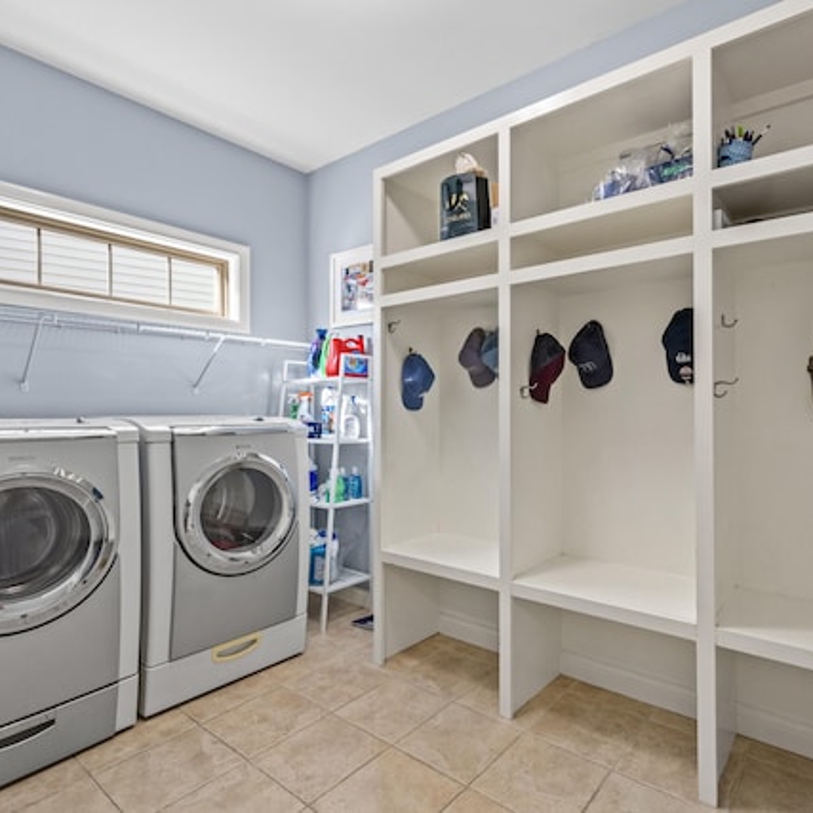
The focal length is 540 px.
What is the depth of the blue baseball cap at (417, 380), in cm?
260.5
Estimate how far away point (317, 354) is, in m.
3.205
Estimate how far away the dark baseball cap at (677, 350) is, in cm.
203.3
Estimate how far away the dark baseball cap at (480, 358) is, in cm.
260.2
